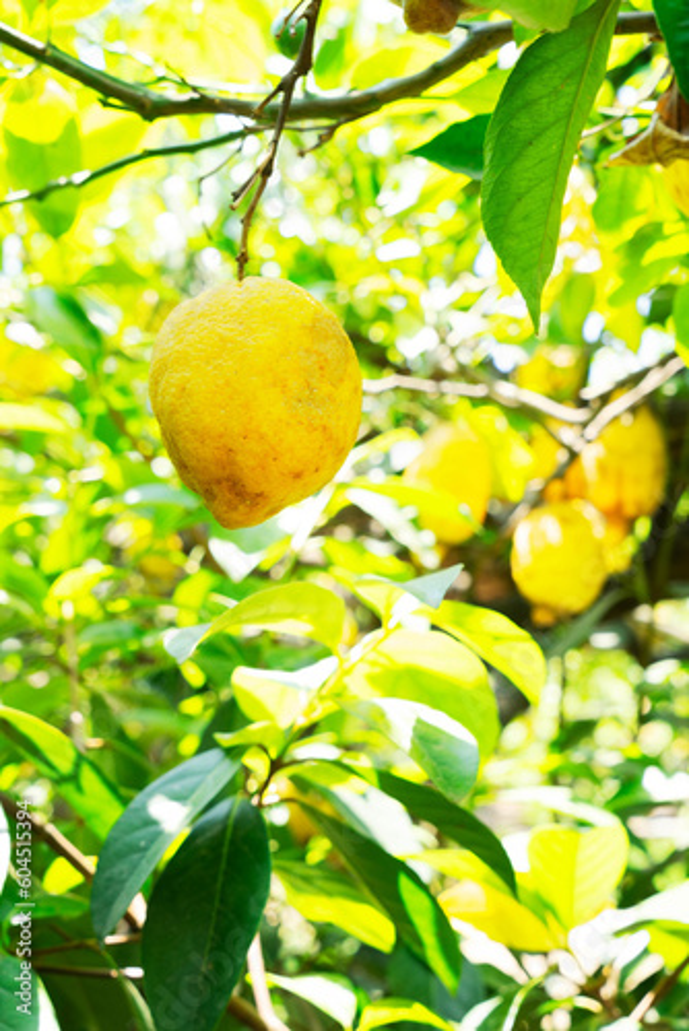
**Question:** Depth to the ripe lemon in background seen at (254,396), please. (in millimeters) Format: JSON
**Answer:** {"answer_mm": 516}

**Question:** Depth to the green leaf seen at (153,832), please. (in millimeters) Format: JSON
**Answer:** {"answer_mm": 552}

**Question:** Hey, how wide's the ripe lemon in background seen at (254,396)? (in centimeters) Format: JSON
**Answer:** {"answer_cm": 7.4}

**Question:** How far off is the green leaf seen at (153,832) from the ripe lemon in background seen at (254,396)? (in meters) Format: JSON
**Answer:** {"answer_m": 0.169}

